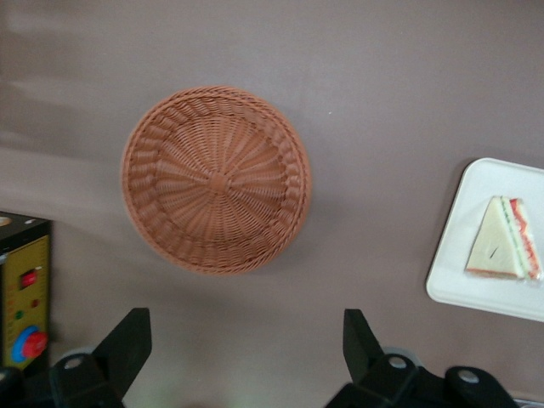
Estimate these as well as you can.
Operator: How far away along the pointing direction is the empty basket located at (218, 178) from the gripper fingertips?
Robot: Around 39.3 centimeters forward.
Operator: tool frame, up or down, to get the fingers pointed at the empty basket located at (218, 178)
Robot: Move up.
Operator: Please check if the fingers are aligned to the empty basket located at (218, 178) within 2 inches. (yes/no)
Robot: no
